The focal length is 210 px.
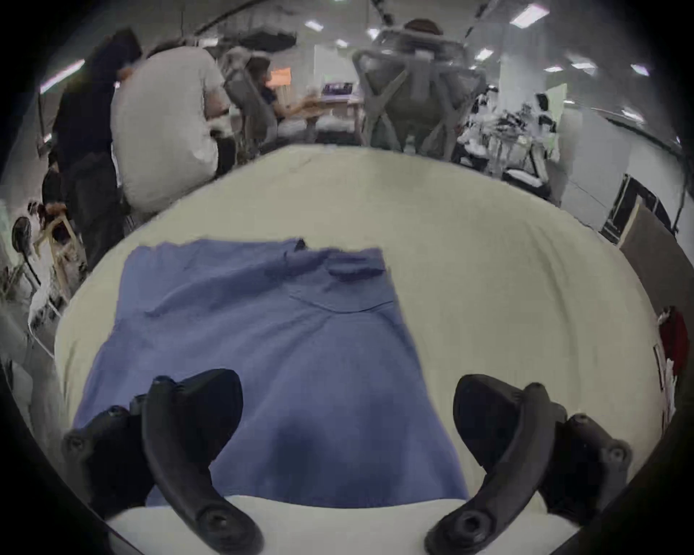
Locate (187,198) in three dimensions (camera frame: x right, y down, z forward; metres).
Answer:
(-0.451, -0.225, 0.437)

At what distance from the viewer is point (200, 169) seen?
0.54m

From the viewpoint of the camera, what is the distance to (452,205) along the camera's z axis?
393 mm

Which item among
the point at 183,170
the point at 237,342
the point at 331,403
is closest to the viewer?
the point at 331,403

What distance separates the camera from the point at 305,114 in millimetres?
930

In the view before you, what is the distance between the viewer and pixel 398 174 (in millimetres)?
511

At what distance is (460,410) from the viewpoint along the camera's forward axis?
0.07m

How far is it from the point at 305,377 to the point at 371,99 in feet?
3.24

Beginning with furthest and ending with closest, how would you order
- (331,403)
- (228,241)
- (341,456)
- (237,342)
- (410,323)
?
(228,241), (410,323), (237,342), (331,403), (341,456)

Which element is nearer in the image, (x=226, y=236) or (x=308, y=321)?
(x=308, y=321)

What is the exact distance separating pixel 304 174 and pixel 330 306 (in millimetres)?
425

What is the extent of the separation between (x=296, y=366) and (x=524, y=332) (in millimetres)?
252

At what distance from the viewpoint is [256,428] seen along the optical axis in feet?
0.39

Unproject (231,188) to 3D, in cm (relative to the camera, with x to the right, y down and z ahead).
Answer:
(-30.0, -23.0, 44.3)

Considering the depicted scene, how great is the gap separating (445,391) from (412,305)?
0.305 feet

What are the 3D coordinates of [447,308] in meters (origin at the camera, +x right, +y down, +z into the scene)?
(0.108, 0.033, 0.206)

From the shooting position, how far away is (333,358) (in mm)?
163

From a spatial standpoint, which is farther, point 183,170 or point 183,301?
point 183,170

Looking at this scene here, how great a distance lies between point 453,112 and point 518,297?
2.696 feet

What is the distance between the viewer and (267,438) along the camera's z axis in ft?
0.37

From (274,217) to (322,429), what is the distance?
0.32 metres

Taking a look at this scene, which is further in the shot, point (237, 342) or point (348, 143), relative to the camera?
point (348, 143)

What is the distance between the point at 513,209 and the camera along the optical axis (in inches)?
17.30
